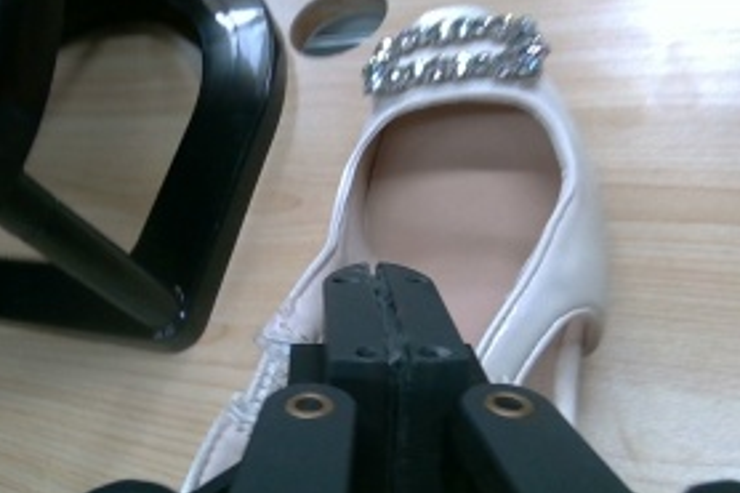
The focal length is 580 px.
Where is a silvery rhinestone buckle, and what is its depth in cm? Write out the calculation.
Pixel: (395, 73)
Edge pixels: (450, 21), (457, 79)
Span in the image = sqrt((457 - 450)^2 + (79 - 21)^2) = 58 px
Actual span ≈ 1.7 cm
Distance = focal length * actual span / span in the image = 580 * 1.7 / 58 = 17.0 cm
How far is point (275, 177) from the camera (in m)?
0.24
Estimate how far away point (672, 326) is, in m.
0.16
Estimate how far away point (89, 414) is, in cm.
22.2
